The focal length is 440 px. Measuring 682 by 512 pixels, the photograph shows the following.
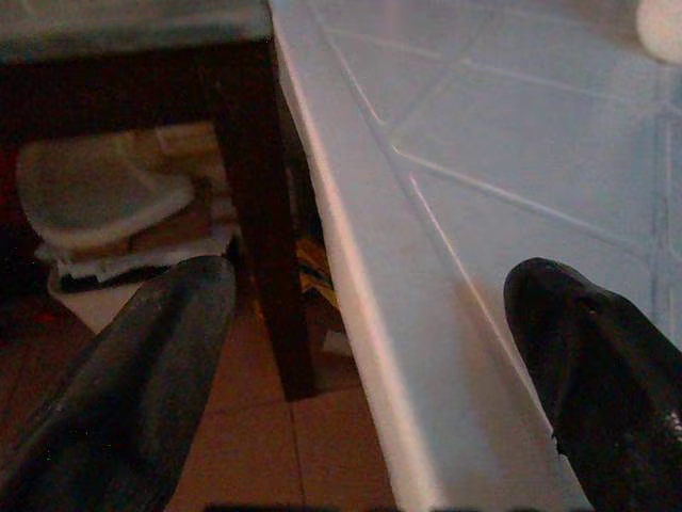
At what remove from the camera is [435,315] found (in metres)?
0.12

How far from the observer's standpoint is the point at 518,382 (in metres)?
0.10

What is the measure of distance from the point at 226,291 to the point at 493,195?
0.10 m

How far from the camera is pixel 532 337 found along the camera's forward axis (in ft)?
0.29

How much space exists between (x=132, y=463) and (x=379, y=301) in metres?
0.07

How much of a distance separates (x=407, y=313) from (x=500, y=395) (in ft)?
0.10

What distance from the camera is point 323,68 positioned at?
0.768 feet

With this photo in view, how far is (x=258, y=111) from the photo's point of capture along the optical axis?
0.38 meters

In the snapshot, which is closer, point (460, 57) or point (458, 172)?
point (458, 172)

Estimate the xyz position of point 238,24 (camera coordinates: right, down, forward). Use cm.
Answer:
(-8.2, -17.6, 32.5)

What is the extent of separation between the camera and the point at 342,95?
0.21m

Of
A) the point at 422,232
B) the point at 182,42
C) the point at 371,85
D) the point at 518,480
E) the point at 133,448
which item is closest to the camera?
the point at 133,448

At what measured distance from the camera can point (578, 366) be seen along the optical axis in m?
0.07

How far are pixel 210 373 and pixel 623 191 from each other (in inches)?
5.88

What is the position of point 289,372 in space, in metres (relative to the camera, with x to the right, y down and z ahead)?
(-0.099, 0.207, 0.759)

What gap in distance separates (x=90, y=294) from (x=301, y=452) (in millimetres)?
485

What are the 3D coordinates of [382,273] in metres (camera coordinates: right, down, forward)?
(0.011, 0.005, 0.129)

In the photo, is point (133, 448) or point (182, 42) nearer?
point (133, 448)

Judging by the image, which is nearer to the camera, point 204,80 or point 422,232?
point 422,232

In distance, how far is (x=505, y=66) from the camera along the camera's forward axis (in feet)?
0.72

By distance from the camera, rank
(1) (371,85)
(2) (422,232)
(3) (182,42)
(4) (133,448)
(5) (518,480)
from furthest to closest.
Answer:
(3) (182,42) → (1) (371,85) → (2) (422,232) → (5) (518,480) → (4) (133,448)

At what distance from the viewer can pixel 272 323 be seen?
655 mm

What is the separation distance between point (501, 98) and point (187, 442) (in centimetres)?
19.0
